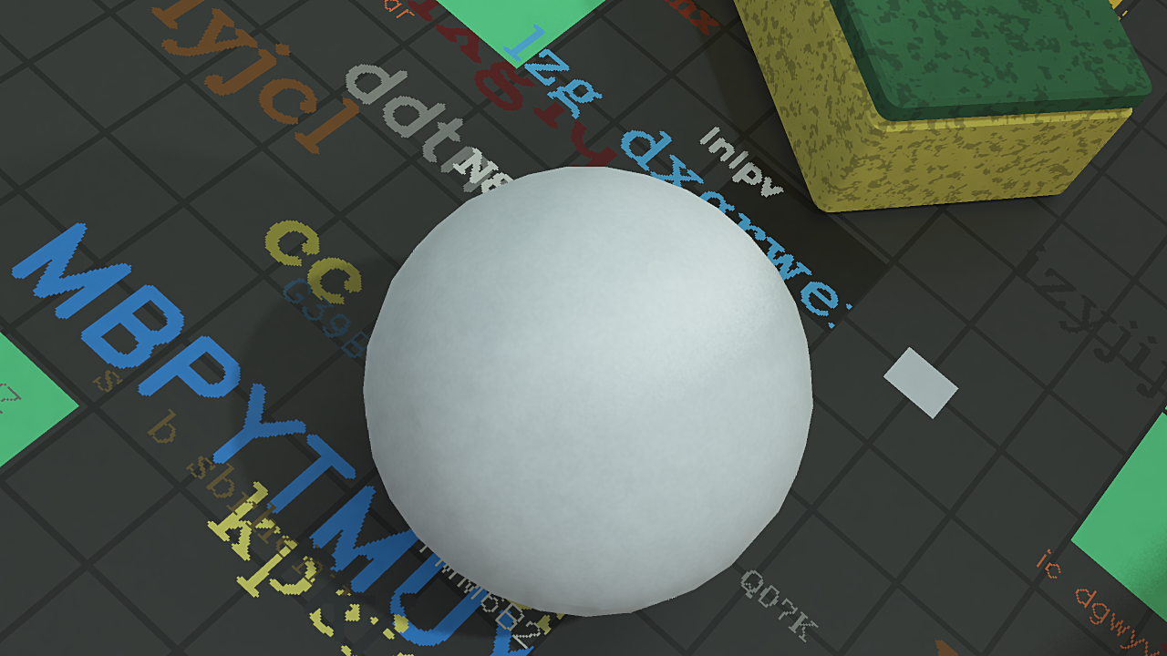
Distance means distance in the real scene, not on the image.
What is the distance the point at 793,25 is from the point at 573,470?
13.9 centimetres

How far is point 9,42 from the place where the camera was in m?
0.313

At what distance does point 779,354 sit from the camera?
0.251 m

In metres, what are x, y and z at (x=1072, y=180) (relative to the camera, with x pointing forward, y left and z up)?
(0.362, -0.098, 0.030)

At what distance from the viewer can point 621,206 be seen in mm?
250

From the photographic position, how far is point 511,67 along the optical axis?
0.343 meters

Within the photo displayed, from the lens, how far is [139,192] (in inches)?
11.99

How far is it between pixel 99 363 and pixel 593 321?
92 millimetres

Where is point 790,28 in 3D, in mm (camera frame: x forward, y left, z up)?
(347, -40, 58)

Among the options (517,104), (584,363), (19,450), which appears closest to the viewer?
(584,363)

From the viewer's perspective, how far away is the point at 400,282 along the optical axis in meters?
0.259

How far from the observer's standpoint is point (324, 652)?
0.272 metres

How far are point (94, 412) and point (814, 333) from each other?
12.9 centimetres

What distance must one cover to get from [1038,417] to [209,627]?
0.158 m

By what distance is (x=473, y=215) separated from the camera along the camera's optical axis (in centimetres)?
25.5

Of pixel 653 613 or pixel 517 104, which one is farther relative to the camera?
pixel 517 104

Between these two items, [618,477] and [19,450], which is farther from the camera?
[19,450]

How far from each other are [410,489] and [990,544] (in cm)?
11.7

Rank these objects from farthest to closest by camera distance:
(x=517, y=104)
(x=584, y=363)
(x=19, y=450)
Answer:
(x=517, y=104) > (x=19, y=450) > (x=584, y=363)

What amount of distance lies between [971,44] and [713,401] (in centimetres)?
12.1

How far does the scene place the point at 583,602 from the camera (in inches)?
10.01

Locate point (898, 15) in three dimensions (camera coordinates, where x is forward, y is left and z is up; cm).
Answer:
(32.8, -5.7, 5.7)
